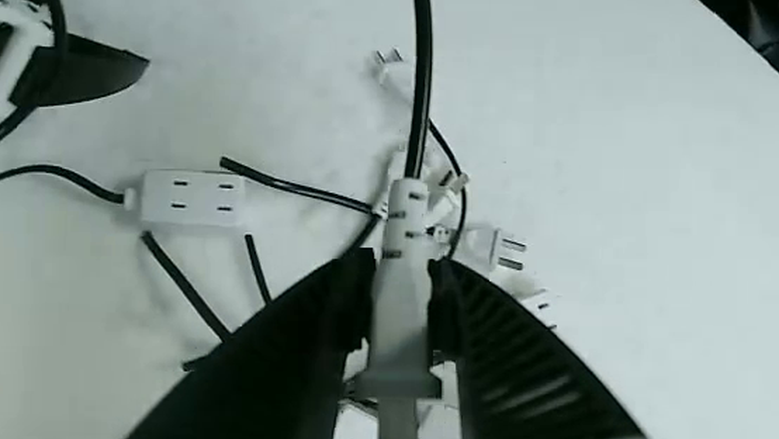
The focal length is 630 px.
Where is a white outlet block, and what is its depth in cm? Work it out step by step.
Position in the image: (194, 196)
Edge pixels: (191, 172), (191, 225)
Span in pixels = 225 − 172 = 53 px
Actual span ≈ 2.7 cm
Depth = focal length × actual span / span in pixels = 630 × 2.7 / 53 = 32.1 cm
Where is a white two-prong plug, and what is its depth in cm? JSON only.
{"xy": [478, 246], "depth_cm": 35.7}
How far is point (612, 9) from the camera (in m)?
0.455
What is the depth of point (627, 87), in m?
0.432
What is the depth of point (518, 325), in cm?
11.0
